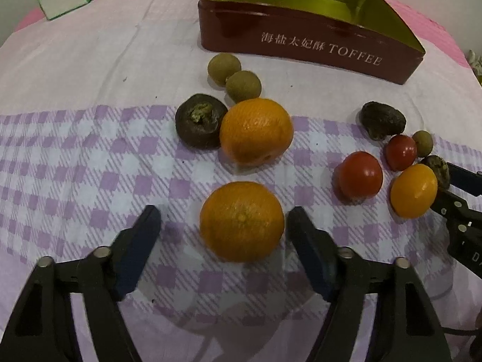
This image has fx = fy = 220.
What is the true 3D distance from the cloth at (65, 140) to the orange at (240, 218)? 14.9 cm
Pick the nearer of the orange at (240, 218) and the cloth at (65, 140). the orange
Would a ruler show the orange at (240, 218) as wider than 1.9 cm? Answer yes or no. yes
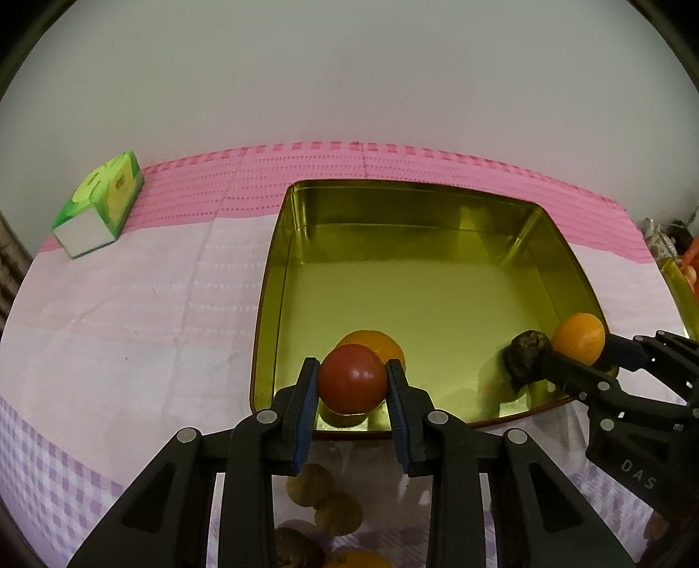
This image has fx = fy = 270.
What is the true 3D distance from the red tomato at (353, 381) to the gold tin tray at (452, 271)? 15.0 cm
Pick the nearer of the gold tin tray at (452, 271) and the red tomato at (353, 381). the red tomato
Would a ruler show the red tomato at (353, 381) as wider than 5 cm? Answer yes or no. no
